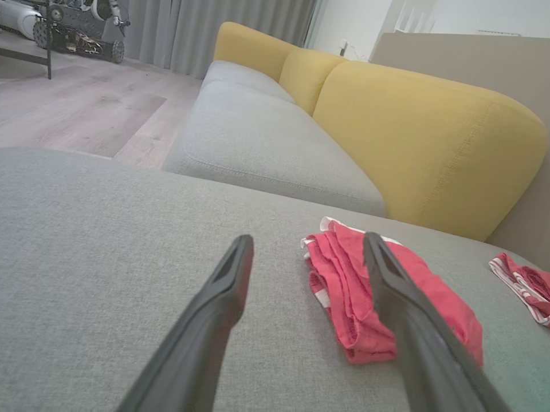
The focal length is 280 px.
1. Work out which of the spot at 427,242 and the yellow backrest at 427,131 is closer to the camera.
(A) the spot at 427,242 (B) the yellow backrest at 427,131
A
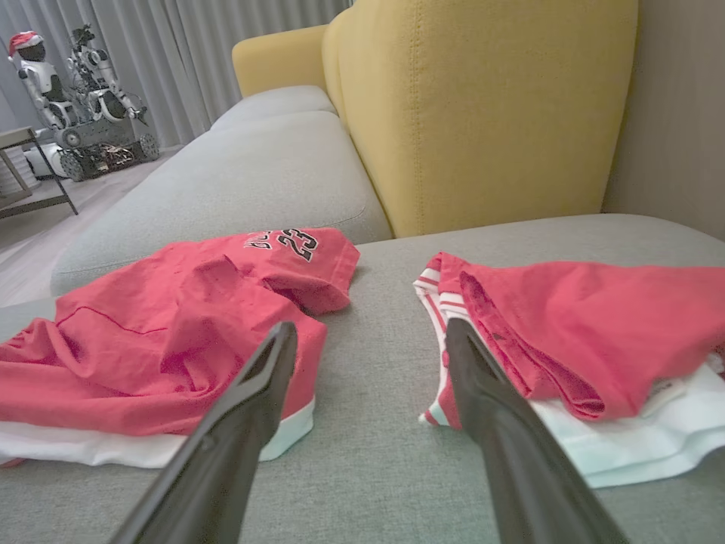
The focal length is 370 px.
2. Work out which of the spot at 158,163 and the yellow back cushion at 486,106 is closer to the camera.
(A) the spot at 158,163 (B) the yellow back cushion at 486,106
B
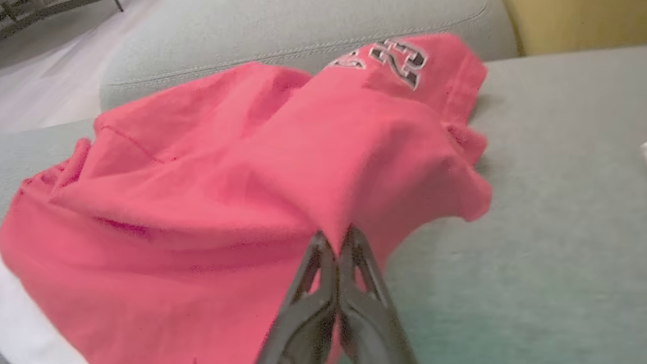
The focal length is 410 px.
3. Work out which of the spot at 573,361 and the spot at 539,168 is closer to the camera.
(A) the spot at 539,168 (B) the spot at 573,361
B
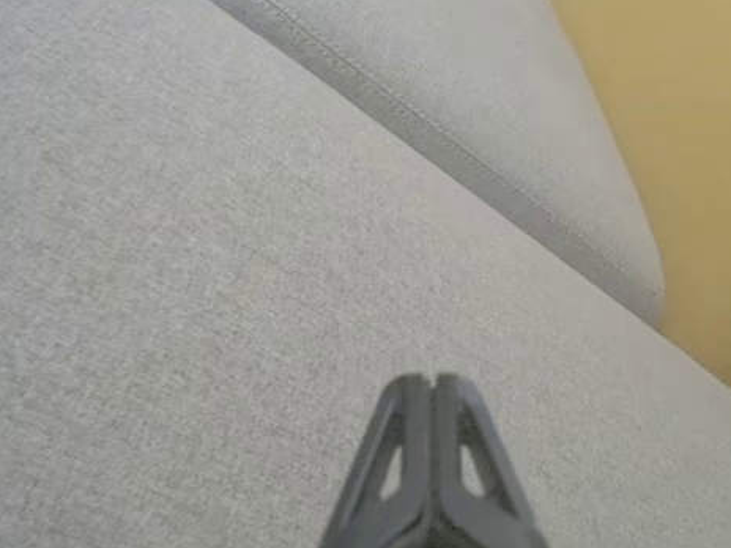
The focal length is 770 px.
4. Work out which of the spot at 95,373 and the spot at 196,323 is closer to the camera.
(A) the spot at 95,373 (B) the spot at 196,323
A
